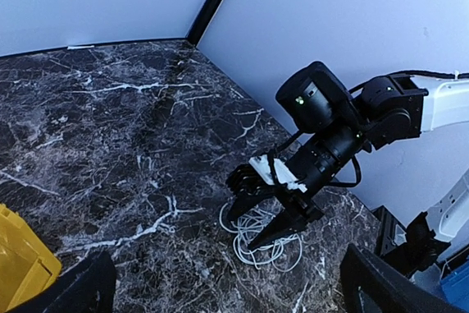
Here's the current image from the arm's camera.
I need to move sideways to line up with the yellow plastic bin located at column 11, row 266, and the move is 8.2 in left.
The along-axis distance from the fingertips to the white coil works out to 9.6 in.
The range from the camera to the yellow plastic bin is 7.7 in.
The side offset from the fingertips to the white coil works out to 1.6 in right.
